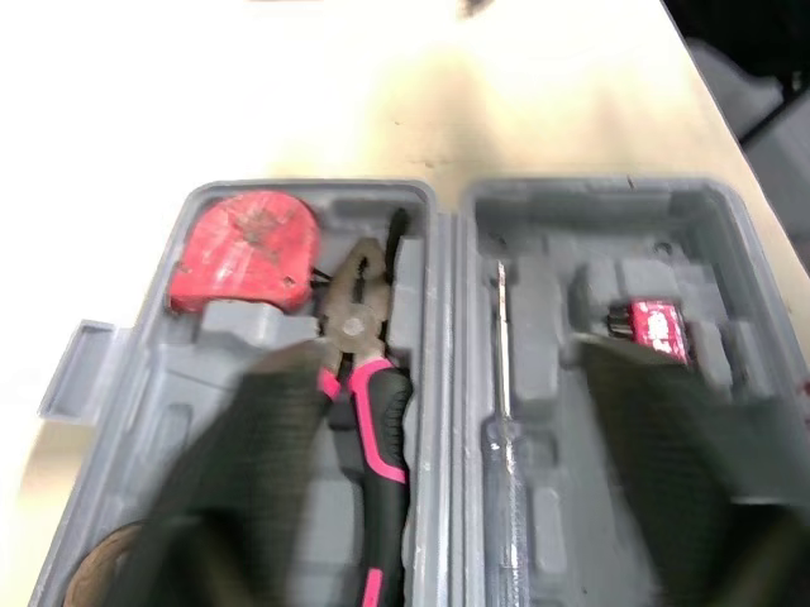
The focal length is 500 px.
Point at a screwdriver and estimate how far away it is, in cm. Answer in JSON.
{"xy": [504, 486], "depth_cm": 16.3}
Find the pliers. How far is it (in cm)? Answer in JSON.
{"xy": [356, 309], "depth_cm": 18.9}
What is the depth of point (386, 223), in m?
0.22
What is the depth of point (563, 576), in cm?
15.1
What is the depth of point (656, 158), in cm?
24.4
